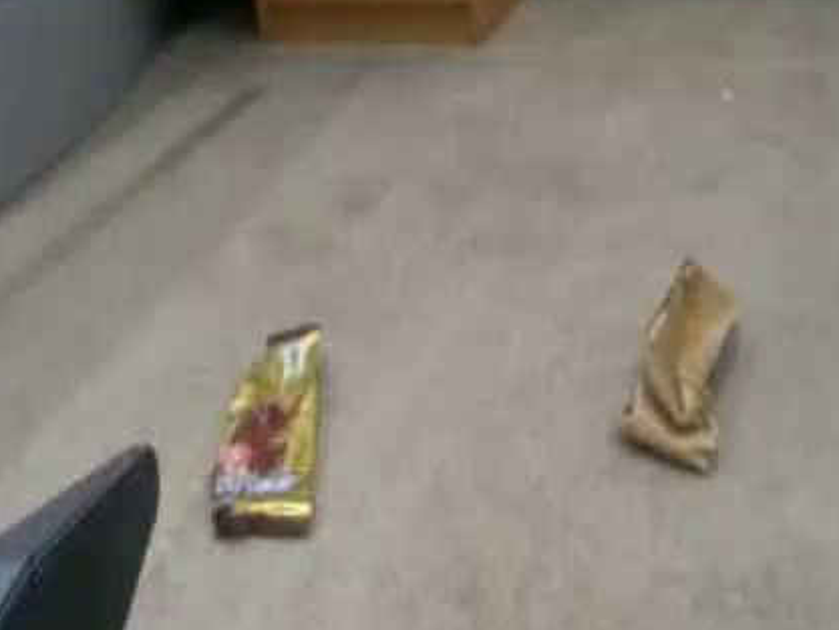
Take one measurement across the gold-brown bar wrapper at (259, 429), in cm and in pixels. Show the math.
Actual span ≈ 7.2 cm
Edge pixels: (224, 427), (318, 434)
Span in the image = √((318 - 224)² + (434 - 427)²) = 94 px
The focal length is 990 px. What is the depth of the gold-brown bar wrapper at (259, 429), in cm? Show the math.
Depth = focal length × actual span / span in the image = 990 × 7.2 / 94 = 75.8 cm
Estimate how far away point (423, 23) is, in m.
1.622
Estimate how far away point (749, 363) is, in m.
0.821
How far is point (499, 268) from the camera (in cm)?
99.1
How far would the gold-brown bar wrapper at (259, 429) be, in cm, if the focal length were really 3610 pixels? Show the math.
Depth = focal length × actual span / span in the image = 3610 × 7.2 / 94 = 276.5 cm
